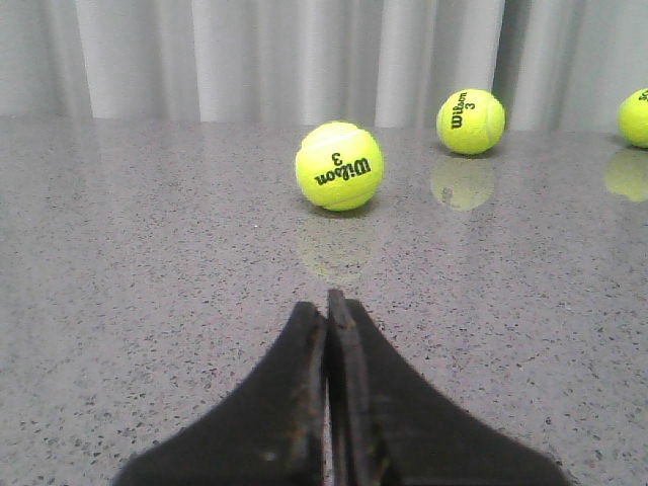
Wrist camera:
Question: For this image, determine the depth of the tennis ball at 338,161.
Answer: 14.1 inches

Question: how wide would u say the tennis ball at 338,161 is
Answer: 2.6 inches

